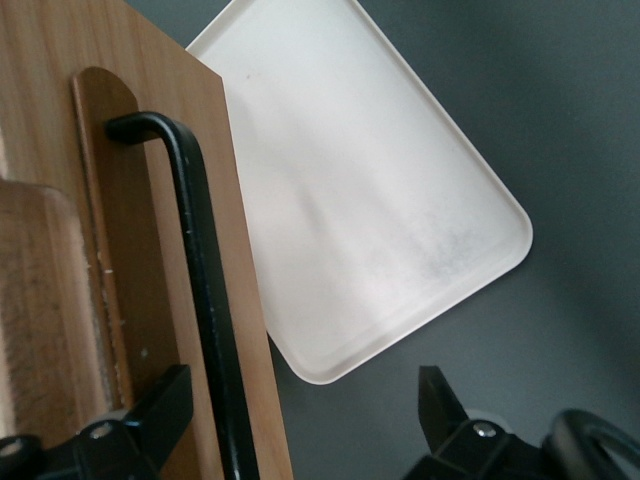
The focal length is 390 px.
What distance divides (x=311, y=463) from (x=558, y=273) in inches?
12.32

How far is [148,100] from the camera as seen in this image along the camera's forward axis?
0.619 ft

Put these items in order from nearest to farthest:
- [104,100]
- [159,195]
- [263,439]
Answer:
[104,100], [159,195], [263,439]

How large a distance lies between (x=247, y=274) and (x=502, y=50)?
0.296m

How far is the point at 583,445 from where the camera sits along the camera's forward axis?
0.087 metres

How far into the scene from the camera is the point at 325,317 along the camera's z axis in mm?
396

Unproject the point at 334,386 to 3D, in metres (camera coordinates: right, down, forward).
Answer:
(0.010, 0.152, 0.399)

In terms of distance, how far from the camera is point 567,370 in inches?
13.20

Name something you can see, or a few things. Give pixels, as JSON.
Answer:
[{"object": "thin black wire bar handle", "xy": [206, 290]}]

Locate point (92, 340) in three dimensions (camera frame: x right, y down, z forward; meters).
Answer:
(-0.082, 0.035, 0.135)

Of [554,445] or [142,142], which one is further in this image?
[142,142]

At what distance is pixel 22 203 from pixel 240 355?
0.124 metres

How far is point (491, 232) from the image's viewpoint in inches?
13.69

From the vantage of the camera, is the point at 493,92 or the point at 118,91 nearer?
the point at 118,91

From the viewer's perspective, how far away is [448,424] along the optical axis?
0.338ft

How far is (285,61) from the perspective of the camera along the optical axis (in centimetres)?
39.7

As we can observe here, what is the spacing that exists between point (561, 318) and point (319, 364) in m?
0.231

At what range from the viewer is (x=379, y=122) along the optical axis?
1.223 feet
